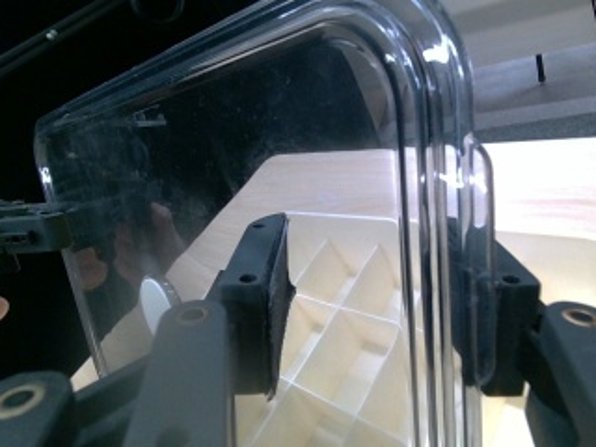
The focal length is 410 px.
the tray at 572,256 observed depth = 21.6cm
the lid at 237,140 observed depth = 14.4cm
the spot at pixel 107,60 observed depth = 124.9cm
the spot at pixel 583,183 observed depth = 32.1cm
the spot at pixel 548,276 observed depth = 23.8cm
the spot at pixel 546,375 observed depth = 6.1cm
